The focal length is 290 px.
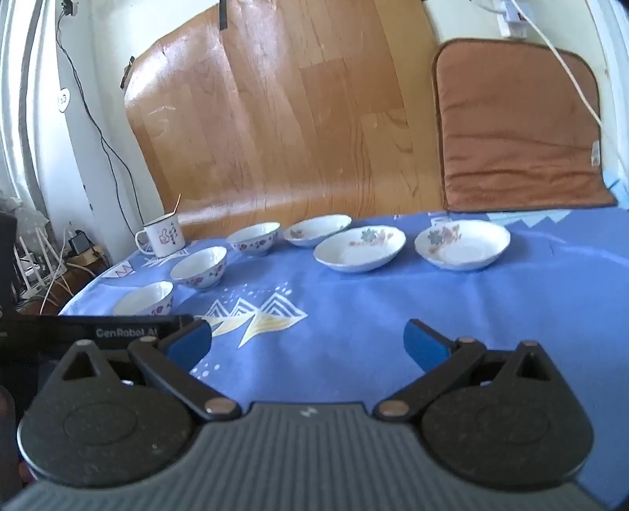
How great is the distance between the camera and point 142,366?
0.071 metres

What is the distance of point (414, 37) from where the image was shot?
15.80 inches

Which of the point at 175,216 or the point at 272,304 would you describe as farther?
the point at 175,216

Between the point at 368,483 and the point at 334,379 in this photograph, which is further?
the point at 334,379

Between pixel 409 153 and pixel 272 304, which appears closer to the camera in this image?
pixel 272 304

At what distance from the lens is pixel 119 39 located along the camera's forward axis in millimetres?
567

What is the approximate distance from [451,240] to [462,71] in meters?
0.319

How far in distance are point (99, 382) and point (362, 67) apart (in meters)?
0.580

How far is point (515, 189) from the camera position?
42.9cm

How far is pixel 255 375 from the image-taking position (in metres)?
0.229

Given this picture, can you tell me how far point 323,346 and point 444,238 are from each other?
0.218m

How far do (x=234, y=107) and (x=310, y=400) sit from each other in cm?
60.2

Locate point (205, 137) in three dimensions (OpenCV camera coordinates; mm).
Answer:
(-240, -276, 640)

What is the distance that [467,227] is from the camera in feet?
1.121

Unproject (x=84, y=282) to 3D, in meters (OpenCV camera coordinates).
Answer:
(-0.640, 0.088, 0.671)

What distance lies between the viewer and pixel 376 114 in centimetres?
50.3

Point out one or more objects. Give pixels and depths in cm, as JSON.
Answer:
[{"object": "white enamel mug", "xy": [163, 235], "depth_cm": 62.8}, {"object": "brown cushion", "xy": [519, 130], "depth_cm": 39.8}]

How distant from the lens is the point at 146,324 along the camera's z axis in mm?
154
